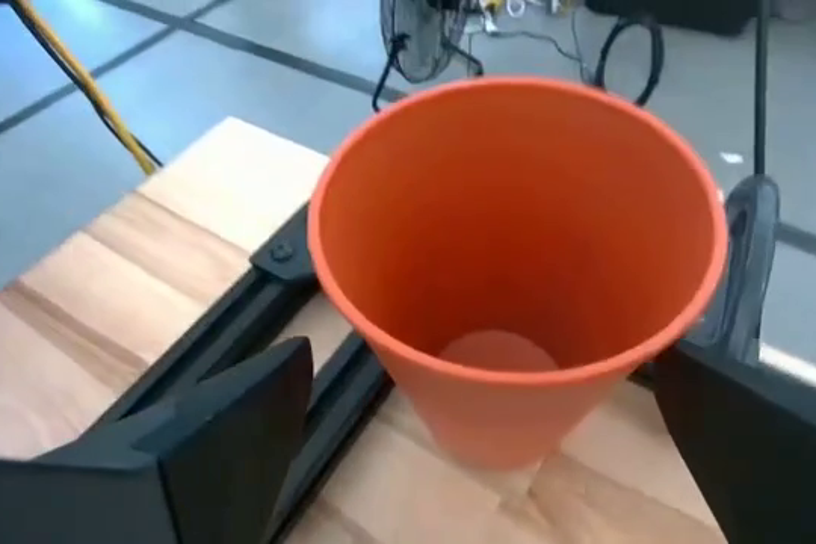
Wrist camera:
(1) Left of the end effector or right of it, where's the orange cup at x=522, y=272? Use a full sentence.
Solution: Relative to the end effector, the orange cup at x=522, y=272 falls on the right.
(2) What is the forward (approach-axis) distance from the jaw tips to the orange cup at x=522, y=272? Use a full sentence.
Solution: Along where the gripper points, the separation between its tips and the orange cup at x=522, y=272 is 1.7 in.
